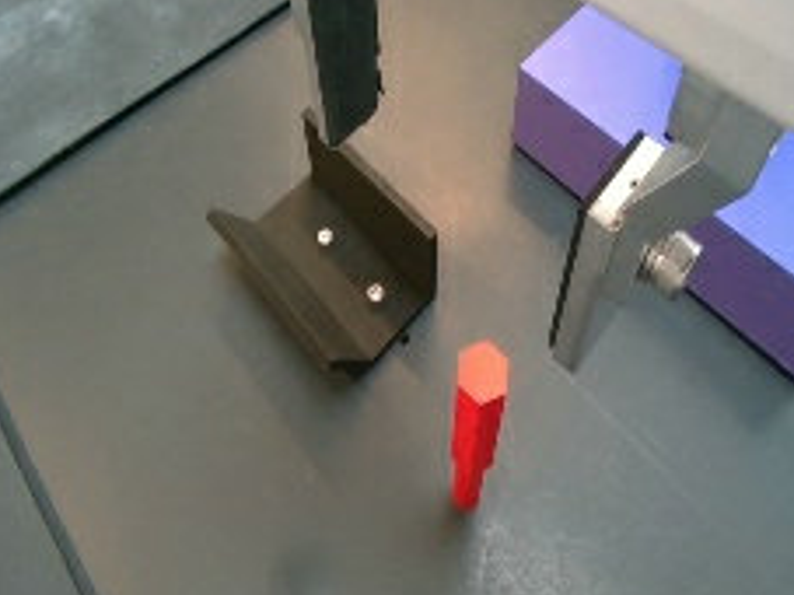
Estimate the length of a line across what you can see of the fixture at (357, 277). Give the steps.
Physical size ~ 12.2 cm
Endpoints: (276, 199), (407, 325)
Size in pixels = sqrt((407 - 276)**2 + (325 - 199)**2) = 182 px
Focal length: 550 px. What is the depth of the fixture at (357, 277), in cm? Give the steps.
Depth = focal length * physical size / size in pixels = 550 * 12.2 / 182 = 36.9 cm
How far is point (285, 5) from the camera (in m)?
0.495
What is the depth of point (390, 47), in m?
0.468
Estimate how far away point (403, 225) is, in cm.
33.1
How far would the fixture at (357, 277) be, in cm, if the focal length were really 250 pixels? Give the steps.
Depth = focal length * physical size / size in pixels = 250 * 12.2 / 182 = 16.8 cm
